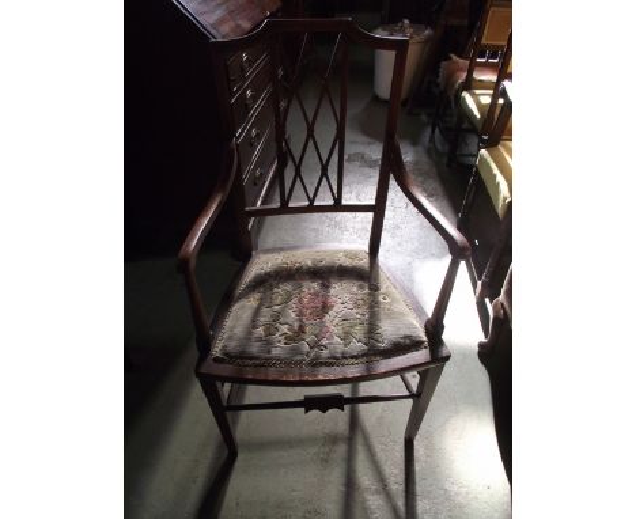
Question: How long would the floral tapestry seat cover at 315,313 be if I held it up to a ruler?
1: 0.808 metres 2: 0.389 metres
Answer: 2

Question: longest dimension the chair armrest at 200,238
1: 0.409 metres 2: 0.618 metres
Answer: 1

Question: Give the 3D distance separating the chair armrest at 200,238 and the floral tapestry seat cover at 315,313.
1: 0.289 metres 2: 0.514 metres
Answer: 1

